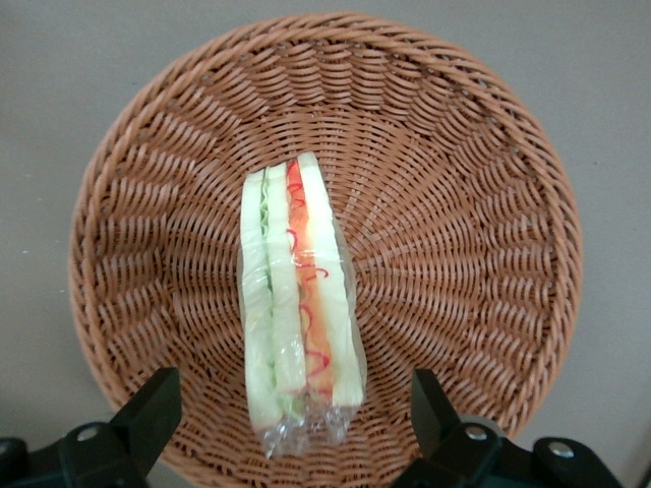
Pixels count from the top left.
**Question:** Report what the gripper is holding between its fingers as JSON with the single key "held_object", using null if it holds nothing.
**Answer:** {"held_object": null}

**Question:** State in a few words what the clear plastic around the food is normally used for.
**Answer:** Keeping food fresh and clean

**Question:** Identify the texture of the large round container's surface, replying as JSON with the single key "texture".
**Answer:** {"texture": "woven"}

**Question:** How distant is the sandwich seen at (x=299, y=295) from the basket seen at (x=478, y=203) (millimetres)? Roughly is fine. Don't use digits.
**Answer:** One hundred forty-eight millimetres.

